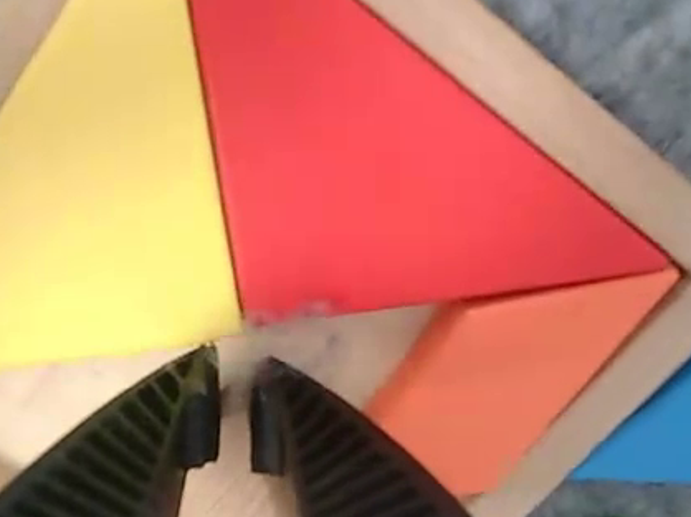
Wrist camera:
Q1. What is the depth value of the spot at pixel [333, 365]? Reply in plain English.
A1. Along the camera's viewing axis, the spot at pixel [333, 365] is 5.1 inches out.

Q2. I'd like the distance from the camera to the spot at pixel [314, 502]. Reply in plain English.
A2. In camera coordinates, the spot at pixel [314, 502] has a depth of 3.7 inches.

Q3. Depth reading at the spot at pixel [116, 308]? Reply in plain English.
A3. Measured from the camera, the spot at pixel [116, 308] is 4.7 inches away.

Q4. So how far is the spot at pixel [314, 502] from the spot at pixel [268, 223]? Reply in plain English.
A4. A straight line from the spot at pixel [314, 502] to the spot at pixel [268, 223] would be 1.7 inches long.

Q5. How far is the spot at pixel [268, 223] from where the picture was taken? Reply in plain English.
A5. Relative to the camera, the spot at pixel [268, 223] sits at a depth of 4.5 inches.

